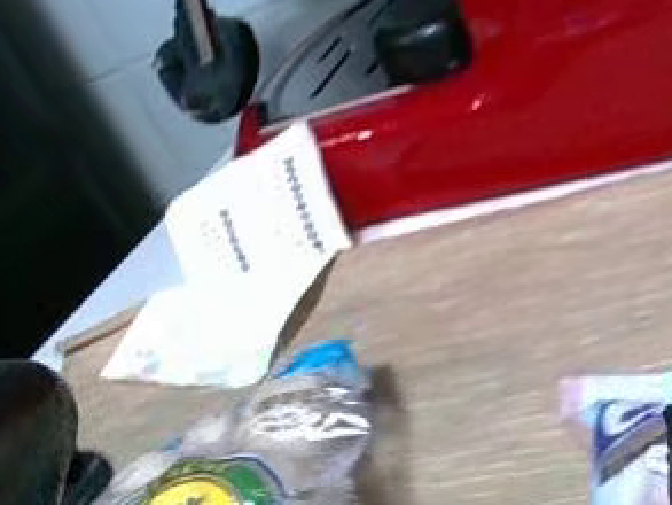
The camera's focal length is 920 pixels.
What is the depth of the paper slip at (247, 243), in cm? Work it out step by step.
Physical size ≈ 10.5 cm
Edge pixels: (156, 382), (314, 142)
Size in pixels = √((314 - 156)² + (382 - 142)²) = 287 px
Depth = focal length × physical size / size in pixels = 920 × 10.5 / 287 = 33.7 cm
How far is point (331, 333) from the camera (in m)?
0.294
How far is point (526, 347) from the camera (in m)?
0.238
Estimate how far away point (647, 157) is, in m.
0.287
